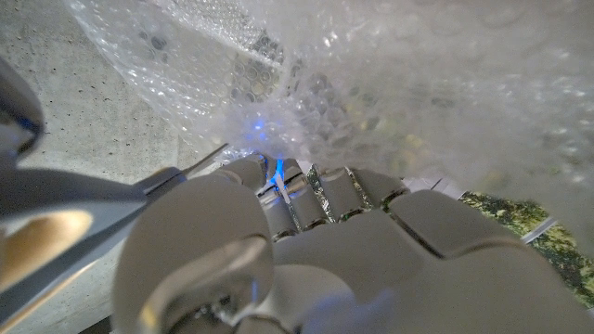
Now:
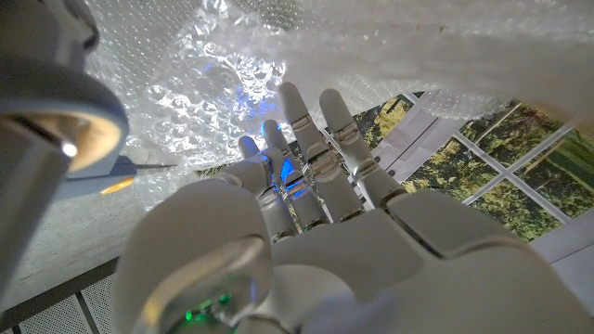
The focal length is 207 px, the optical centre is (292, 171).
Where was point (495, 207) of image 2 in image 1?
[564, 246]
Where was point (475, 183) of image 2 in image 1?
[532, 217]
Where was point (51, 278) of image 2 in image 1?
[83, 320]
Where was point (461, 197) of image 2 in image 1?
[516, 233]
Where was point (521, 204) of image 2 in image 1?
out of view
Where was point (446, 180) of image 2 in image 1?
[494, 214]
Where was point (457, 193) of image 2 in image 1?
[509, 229]
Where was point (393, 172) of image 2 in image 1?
hidden
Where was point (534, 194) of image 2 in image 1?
out of view
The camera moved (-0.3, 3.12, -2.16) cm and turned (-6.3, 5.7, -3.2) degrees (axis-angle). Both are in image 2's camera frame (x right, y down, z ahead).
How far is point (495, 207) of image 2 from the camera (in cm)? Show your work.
Match in image 1: (564, 246)
Lens distortion: small, but non-square pixels can throw off triangulation
Estimated depth ~ 42.6 cm
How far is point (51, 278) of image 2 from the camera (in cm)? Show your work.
Match in image 1: (83, 320)
Lens distortion: small, but non-square pixels can throw off triangulation
Estimated depth ~ 102.8 cm
